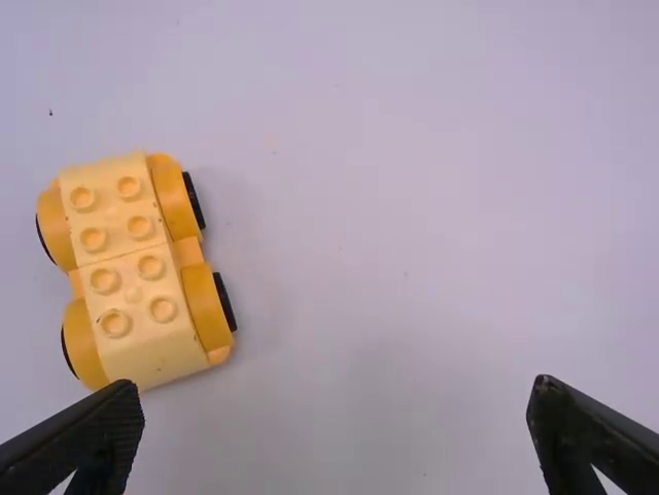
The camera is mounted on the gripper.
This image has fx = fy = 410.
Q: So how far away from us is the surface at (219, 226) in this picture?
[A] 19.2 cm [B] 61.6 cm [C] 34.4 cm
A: A
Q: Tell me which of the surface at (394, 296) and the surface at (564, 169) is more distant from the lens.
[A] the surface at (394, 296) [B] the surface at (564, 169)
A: B
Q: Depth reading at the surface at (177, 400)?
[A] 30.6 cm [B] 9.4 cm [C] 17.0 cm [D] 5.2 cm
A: C
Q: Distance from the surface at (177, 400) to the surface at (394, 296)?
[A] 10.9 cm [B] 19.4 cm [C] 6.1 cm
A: A
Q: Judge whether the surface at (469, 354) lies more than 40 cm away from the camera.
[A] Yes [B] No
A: B
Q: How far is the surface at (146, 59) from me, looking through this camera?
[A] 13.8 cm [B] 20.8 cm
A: B
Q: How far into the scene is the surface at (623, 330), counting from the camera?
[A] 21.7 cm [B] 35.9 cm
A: A
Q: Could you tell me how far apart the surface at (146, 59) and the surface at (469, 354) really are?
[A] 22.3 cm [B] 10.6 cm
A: A
